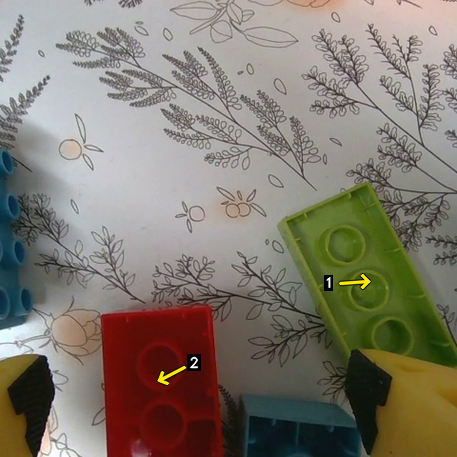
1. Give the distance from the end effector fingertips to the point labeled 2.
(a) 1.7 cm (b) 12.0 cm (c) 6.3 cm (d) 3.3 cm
(a) 1.7 cm
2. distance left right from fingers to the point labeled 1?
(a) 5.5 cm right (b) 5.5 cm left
(a) 5.5 cm right
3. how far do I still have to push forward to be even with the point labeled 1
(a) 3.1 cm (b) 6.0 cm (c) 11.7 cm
(a) 3.1 cm
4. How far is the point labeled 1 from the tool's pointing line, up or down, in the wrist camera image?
0.6 cm up
